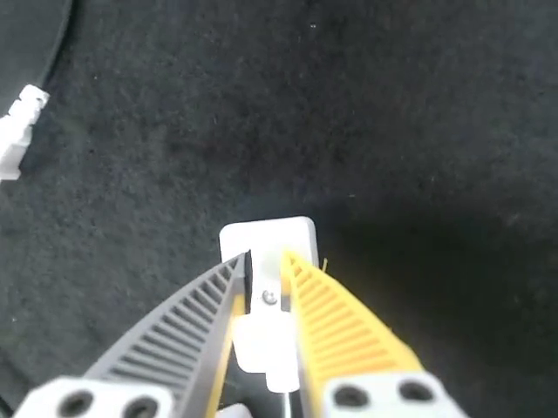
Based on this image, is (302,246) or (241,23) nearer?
(302,246)

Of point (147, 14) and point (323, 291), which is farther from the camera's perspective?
point (147, 14)

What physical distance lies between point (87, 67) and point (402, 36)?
0.408ft

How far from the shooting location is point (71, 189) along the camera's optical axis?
16.6cm

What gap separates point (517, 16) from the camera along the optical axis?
128 millimetres

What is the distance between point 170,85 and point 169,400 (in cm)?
12.0

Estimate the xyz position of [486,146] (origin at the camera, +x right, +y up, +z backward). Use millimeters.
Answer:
(72, 19, -133)

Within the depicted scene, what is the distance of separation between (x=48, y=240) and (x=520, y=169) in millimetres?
183

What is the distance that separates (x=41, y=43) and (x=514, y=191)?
19.4 cm

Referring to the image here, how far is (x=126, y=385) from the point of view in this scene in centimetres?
7.4

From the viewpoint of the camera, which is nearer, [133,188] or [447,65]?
[447,65]

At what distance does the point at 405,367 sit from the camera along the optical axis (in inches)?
3.25

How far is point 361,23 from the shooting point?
0.14 metres

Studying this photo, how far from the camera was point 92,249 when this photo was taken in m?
0.17

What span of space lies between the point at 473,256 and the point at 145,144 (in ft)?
0.42

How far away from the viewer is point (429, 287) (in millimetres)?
140

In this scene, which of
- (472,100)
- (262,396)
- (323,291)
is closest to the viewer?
(323,291)

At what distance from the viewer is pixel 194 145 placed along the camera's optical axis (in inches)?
6.09

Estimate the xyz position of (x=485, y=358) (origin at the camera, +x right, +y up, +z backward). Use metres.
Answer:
(0.074, -0.053, -0.137)

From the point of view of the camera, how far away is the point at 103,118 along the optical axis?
0.16m

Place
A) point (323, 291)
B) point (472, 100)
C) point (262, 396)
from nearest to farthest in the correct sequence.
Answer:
point (323, 291), point (472, 100), point (262, 396)

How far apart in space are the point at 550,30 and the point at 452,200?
0.204ft

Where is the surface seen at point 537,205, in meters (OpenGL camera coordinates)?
(0.088, -0.001, -0.131)
